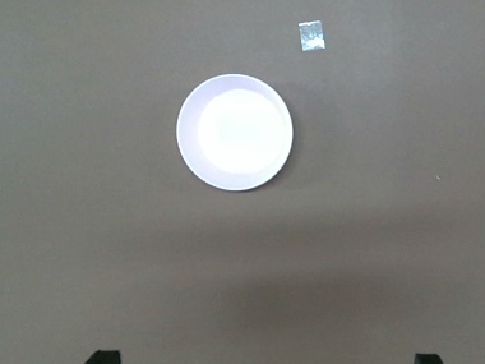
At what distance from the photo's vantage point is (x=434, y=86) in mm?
516

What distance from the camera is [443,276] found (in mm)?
545

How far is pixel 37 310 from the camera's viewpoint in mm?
622

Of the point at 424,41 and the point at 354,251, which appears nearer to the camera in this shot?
the point at 424,41

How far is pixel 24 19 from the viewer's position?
0.569 metres

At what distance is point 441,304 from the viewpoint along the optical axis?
0.550 metres

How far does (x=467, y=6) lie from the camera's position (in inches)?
19.64

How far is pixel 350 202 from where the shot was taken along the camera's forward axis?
549 millimetres

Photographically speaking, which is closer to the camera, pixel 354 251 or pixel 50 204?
pixel 354 251

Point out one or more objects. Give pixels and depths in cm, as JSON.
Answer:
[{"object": "pink bowl", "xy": [235, 133], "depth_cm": 55.3}]

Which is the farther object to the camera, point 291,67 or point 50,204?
point 50,204

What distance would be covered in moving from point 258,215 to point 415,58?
0.805ft

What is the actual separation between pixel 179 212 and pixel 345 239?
19.2 cm

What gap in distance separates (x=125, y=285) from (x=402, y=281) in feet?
1.060

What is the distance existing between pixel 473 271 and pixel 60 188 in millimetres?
484

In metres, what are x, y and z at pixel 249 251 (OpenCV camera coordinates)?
(0.009, 0.079, 0.574)

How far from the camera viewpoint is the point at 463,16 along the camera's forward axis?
0.501 metres

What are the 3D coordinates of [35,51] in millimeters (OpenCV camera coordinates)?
(-227, -144, 574)
